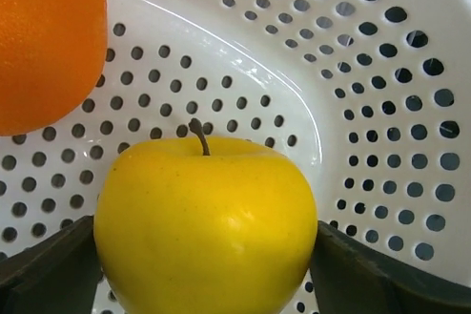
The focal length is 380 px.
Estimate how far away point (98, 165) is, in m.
0.167
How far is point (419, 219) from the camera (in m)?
0.148
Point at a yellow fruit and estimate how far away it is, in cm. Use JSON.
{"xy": [202, 219], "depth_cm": 9.8}
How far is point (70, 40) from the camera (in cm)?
10.7
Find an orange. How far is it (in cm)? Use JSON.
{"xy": [2, 37], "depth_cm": 9.4}
